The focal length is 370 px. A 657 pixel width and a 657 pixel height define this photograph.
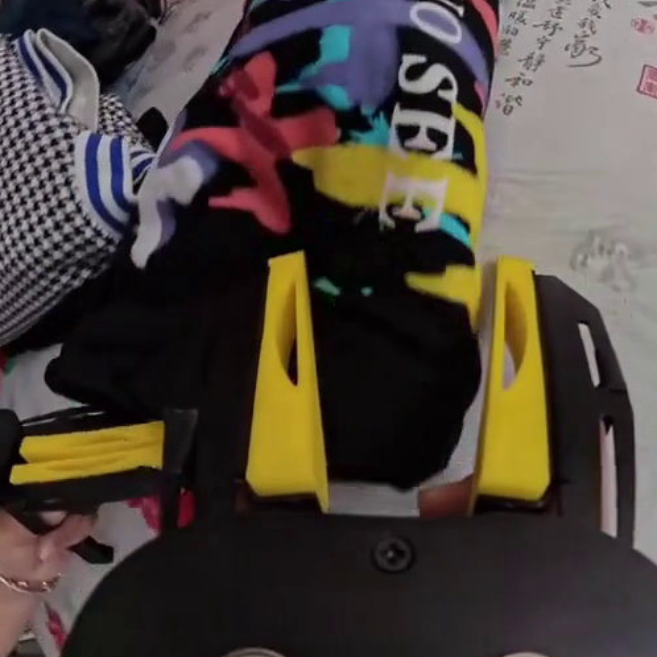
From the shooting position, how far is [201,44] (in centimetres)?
33.0

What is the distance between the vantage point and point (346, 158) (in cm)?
11.7

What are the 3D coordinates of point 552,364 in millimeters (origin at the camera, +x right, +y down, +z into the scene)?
(50, 10, 74)

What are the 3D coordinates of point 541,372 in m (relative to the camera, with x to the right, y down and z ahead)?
(0.047, 0.011, 0.074)

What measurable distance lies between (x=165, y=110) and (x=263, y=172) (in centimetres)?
29.2

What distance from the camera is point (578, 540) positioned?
4.5 cm

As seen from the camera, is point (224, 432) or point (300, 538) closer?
point (300, 538)

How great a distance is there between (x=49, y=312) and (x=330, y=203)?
0.289 meters

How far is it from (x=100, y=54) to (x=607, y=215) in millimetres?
474

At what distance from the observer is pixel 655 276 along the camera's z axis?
11.0cm

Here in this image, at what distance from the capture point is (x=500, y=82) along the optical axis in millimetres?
154

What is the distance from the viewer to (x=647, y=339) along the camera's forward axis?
0.109m

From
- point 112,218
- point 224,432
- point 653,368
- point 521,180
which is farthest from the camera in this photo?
point 112,218

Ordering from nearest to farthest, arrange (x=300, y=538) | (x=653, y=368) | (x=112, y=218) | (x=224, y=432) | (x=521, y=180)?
(x=300, y=538), (x=224, y=432), (x=653, y=368), (x=521, y=180), (x=112, y=218)

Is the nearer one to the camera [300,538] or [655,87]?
[300,538]

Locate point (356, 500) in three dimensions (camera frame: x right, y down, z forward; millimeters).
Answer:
(11, 77, 158)

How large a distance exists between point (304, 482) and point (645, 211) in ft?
0.535

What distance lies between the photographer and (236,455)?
0.072 metres

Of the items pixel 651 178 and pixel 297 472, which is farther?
pixel 651 178

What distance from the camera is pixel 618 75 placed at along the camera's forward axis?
0.121m

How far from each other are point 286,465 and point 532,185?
5.97 inches

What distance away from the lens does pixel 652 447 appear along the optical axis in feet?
0.336
